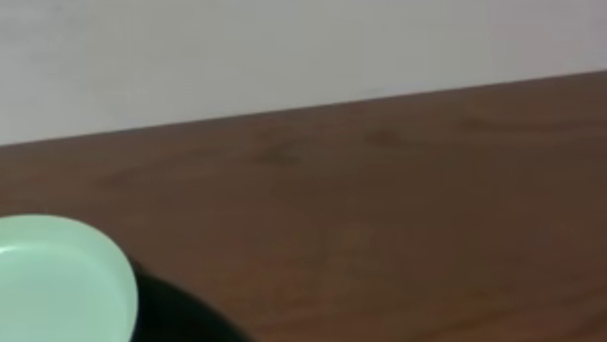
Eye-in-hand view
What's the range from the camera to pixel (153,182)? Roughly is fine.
52 centimetres
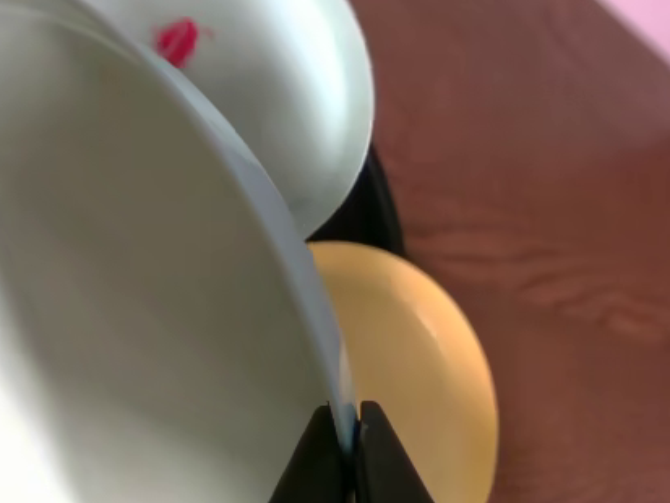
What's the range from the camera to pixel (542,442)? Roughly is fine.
41 centimetres
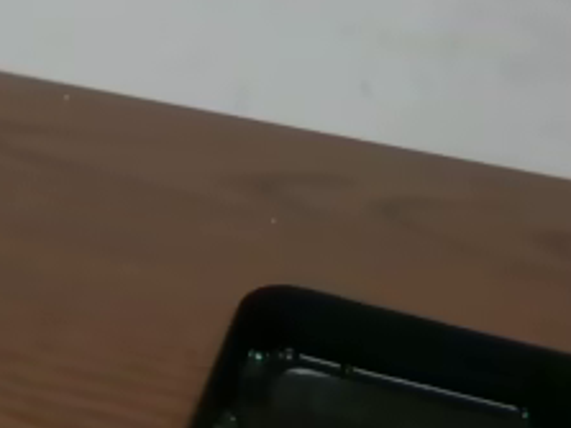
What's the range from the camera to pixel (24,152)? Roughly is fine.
52 centimetres
